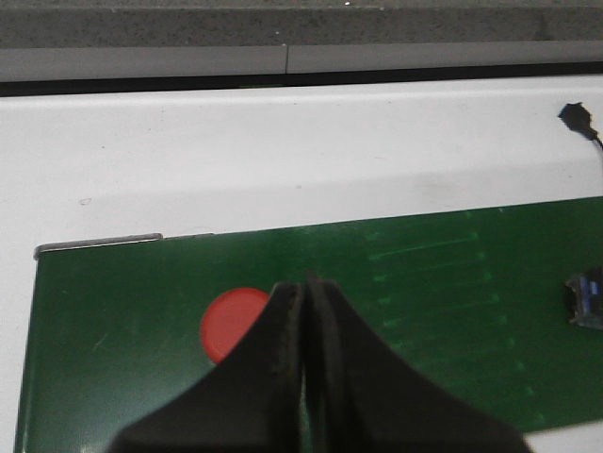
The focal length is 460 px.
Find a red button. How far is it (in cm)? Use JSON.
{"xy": [229, 316], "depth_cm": 26.4}
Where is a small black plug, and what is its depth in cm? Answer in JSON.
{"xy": [575, 115], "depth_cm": 46.7}
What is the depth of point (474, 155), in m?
0.445
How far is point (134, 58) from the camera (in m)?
0.418
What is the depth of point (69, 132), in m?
0.416
